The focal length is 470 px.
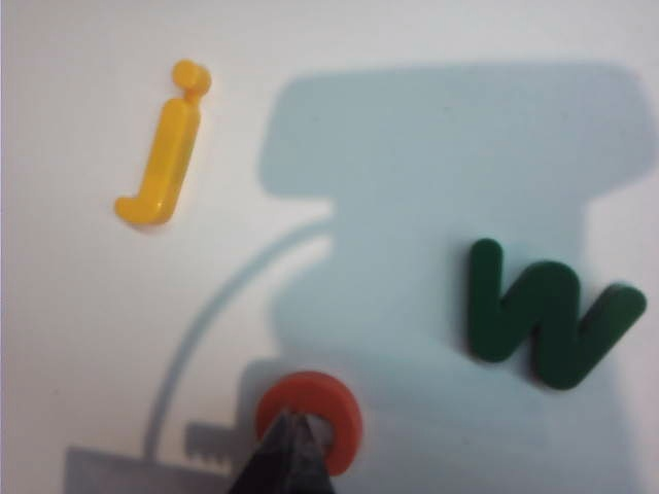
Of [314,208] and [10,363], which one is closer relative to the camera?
[314,208]

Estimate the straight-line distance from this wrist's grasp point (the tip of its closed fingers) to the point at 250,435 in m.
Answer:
0.020

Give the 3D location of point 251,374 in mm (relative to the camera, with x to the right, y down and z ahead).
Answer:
(-20, 30, 110)

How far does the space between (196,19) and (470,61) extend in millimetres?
65

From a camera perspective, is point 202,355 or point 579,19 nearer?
point 579,19

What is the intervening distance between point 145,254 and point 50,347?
1.50 inches

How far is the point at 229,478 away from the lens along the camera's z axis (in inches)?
4.42

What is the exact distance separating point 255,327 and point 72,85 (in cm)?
7.9

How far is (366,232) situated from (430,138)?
24mm

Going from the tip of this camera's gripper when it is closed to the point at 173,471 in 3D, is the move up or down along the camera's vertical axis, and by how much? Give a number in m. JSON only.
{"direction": "down", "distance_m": 0.019}

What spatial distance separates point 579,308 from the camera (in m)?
0.088

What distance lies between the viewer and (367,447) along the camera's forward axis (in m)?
0.103

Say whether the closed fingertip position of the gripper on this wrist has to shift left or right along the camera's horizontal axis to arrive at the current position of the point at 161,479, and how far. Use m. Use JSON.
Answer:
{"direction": "left", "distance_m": 0.034}

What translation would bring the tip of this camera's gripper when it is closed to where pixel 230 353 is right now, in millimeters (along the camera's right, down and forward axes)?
(-16, -11, 16)

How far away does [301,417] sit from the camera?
9.4 cm

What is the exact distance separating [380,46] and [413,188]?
32 mm

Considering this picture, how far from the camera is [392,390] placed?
0.334ft

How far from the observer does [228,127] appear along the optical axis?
0.111 meters

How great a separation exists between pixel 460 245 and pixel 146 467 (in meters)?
0.094

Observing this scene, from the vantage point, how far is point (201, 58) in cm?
11.2

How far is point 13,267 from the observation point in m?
0.127

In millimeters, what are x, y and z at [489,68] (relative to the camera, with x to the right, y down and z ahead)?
(32, -36, 96)

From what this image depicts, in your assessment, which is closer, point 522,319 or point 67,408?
point 522,319

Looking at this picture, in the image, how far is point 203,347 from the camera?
113 mm

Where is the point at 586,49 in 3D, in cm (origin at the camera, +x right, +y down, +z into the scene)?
(4.9, -3.8, 9.2)
